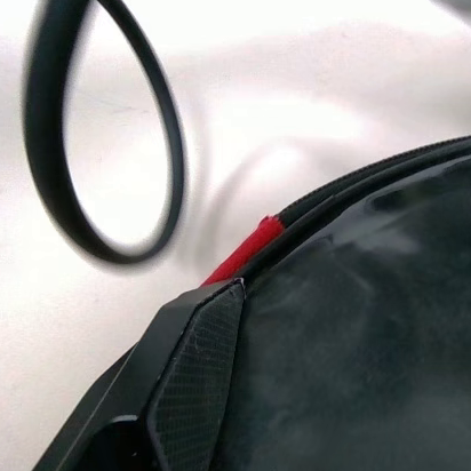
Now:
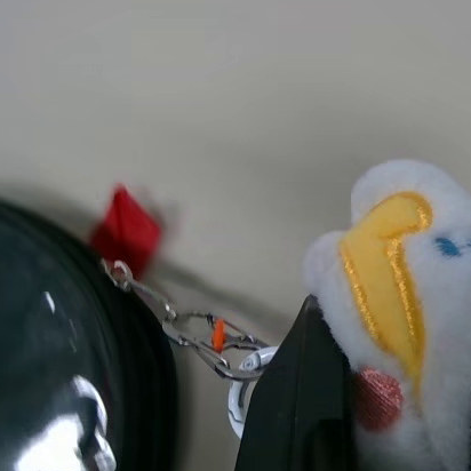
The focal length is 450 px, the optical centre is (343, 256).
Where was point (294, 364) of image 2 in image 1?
on the gripper
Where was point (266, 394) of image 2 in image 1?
on the gripper
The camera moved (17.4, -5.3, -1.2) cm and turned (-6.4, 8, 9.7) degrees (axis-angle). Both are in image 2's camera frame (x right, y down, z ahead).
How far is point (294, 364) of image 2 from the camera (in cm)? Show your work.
Match in image 1: it moves with the camera, so can't triangulate
Depth ≈ 6.4 cm
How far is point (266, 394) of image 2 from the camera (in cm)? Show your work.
Match in image 1: it moves with the camera, so can't triangulate
Depth ≈ 6.1 cm
